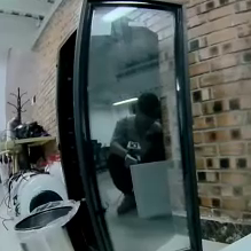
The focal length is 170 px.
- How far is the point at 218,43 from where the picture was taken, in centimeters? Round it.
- 67 cm
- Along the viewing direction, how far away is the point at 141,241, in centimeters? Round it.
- 57 cm
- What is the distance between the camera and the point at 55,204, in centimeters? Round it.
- 75 cm
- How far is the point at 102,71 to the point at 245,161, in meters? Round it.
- 0.61 m
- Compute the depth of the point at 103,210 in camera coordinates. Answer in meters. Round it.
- 0.57 m
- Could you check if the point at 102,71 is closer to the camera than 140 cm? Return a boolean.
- True
